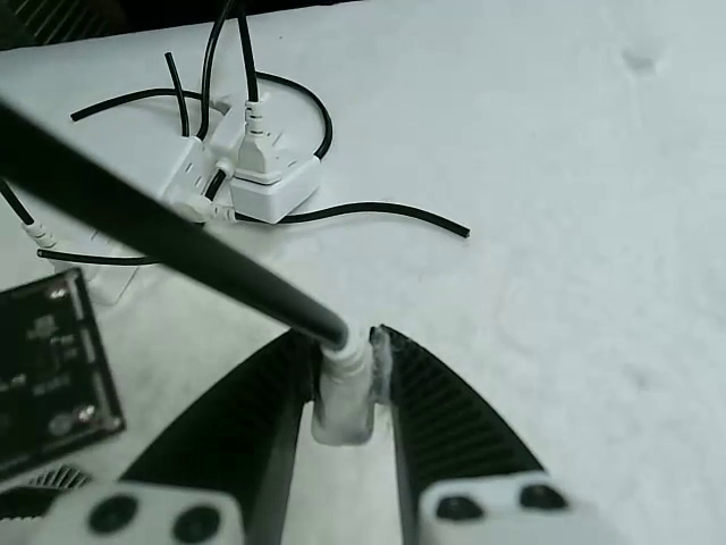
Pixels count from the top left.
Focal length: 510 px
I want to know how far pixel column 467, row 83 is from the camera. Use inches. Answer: Approximately 13.8 in
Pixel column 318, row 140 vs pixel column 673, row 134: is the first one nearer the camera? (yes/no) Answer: No
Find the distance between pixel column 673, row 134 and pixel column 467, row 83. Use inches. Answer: Approximately 5.2 in
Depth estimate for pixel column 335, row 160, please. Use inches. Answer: Approximately 12.9 in
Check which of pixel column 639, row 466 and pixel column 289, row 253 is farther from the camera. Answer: Pixel column 289, row 253
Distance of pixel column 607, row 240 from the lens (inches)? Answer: Approximately 10.1 in
